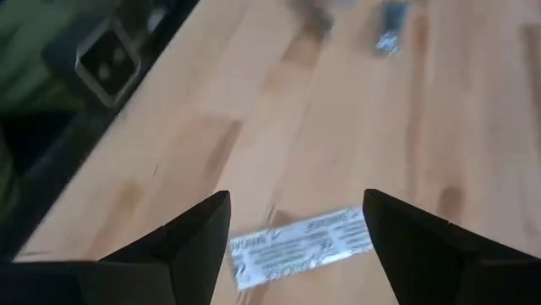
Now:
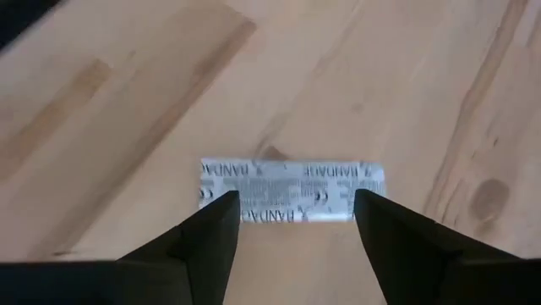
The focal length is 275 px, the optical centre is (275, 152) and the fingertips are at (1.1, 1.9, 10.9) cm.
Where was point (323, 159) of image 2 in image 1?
[318, 214]
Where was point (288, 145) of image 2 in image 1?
[289, 210]
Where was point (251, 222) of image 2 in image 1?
[278, 278]
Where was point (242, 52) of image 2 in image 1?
[237, 145]
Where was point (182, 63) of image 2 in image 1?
[195, 166]
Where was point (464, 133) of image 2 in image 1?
[415, 160]
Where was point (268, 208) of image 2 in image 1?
[288, 264]
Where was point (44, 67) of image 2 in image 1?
[95, 194]
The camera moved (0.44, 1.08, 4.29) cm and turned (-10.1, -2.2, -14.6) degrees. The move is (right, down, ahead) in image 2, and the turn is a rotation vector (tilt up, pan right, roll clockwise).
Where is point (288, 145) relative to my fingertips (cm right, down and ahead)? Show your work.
Same point in image 1: (289, 210)
Lens distortion: small
Corrected for the turn = (289, 210) rotated by (10.1, 2.2, 14.6) degrees = (290, 164)
Disparity in y = 164 - 145 = 19 px
Pixels from centre = 164 - 152 = 12 px
Depth = (focal length * move down - pixels from centre * move ahead) / disparity = (275 * 1.08 - 12 * 4.29) / 19 = (297 - 51.48) / 19 = 245.52 / 19 = 12.9 cm
Right of the camera = (x - centre x) * depth / focal length = (288 - 275) * 12.9 / 275 = 0.6 cm
Down from the camera = (y - centre y) * depth / focal length = (145 - 152) * 12.9 / 275 = -0.3 cm
From the fingertips = (right, down, depth) - fingertips = (0.6, -0.3, 12.9) - (1.1, 1.9, 10.9) = (-0.5, -2.2, 2.0) cm
Would the fingertips close on that exact spot? no
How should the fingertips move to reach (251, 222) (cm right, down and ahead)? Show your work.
Same point in image 1: (278, 278)
Lens distortion: small
Corrected for the turn = (278, 278) rotated by (10.1, 2.2, 14.6) degrees = (264, 222)
Disparity in x = 264 - 251 = 13 px
Pixels from centre = 264 - 275 = -11 px
Depth = (focal length * move right - pixels from centre * move ahead) / disparity = (275 * 0.44 - (-11) * 4.29) / 13 = (121 - (-47.19)) / 13 = 168.19 / 13 = 12.9 cm
Right of the camera = (x - centre x) * depth / focal length = (251 - 275) * 12.9 / 275 = -1.1 cm
Down from the camera = (y - centre y) * depth / focal length = (222 - 152) * 12.9 / 275 = 3.3 cm
From the fingertips = (right, down, depth) - fingertips = (-1.1, 3.3, 12.9) - (1.1, 1.9, 10.9) = (-2.2, 1.4, 2.0) cm
Would the fingertips close on that exact spot? no
